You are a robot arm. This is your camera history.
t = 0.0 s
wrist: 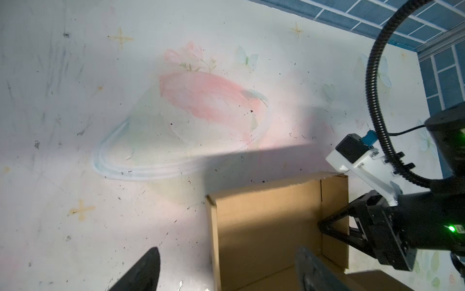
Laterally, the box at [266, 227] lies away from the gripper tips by 6.4 cm right.
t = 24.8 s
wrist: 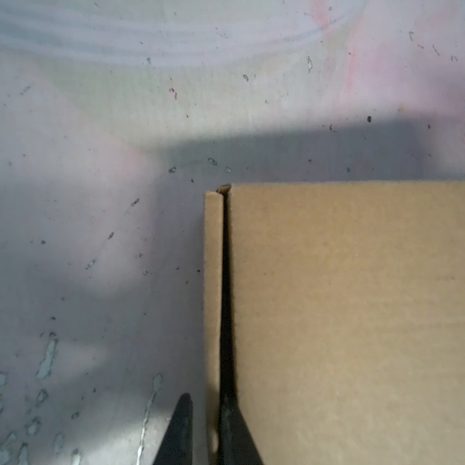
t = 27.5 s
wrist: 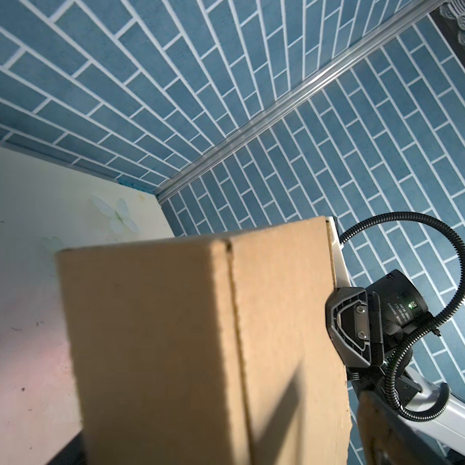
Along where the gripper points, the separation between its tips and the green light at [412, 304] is 17.6 cm.
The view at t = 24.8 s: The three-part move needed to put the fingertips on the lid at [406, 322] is 8.5 cm right, 1.5 cm up and 2.3 cm forward.
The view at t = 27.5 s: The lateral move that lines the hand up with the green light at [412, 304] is 19.6 cm right.
